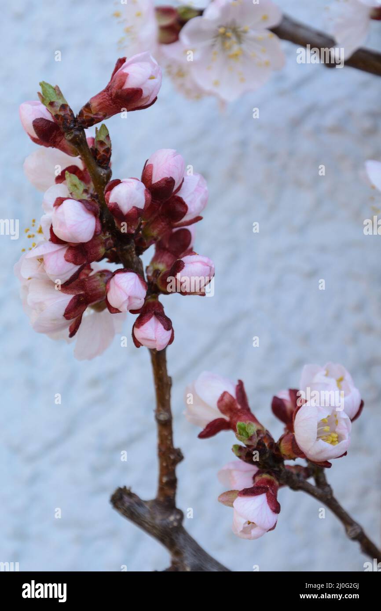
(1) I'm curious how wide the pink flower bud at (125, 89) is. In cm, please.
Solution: Roughly 1.1 cm.
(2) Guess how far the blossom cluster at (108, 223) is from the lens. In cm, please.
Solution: It's roughly 23.9 cm from the lens.
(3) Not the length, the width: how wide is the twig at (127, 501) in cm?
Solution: I'd put it at 0.4 cm.
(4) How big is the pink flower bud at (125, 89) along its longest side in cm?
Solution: Around 2.4 cm long.
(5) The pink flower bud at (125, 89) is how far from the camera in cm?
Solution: Depth: 23.4 cm.
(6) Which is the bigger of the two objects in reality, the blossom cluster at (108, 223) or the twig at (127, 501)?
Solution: The twig, in real size.
